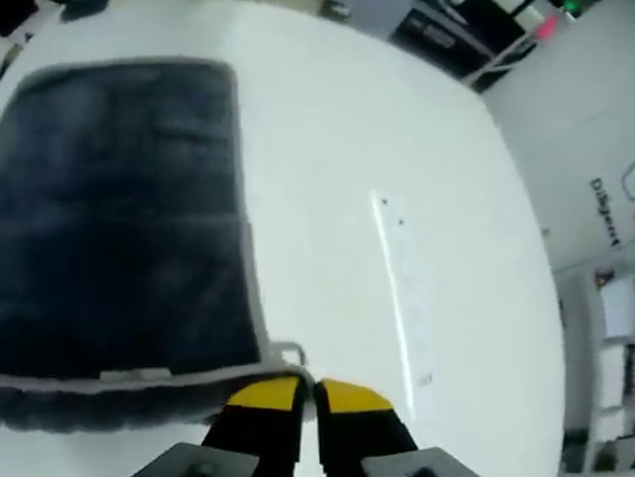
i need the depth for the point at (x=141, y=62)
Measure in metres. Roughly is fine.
About 0.27m

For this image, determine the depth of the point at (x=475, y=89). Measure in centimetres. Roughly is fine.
About 203cm

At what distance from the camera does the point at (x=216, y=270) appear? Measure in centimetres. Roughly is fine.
About 23cm

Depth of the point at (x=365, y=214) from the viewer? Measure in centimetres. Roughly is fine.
About 33cm

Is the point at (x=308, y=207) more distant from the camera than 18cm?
Yes

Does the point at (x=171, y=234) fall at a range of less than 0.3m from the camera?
Yes

